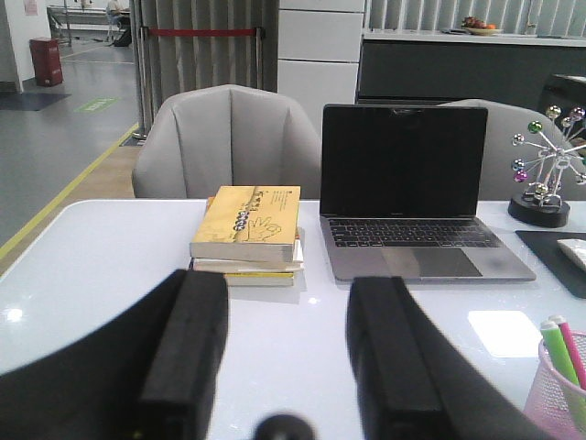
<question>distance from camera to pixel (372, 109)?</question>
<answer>79.7 cm</answer>
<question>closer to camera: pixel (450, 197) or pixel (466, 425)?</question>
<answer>Pixel (466, 425)</answer>
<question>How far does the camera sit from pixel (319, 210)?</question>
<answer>88.3 cm</answer>
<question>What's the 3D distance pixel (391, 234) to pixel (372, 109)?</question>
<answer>22.2 cm</answer>
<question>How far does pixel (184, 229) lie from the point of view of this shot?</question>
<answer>79.2 cm</answer>
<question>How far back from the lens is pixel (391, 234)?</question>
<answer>78.0 cm</answer>
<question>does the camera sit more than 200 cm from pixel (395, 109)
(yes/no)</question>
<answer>No</answer>
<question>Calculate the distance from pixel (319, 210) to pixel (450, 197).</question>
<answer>24.8 cm</answer>
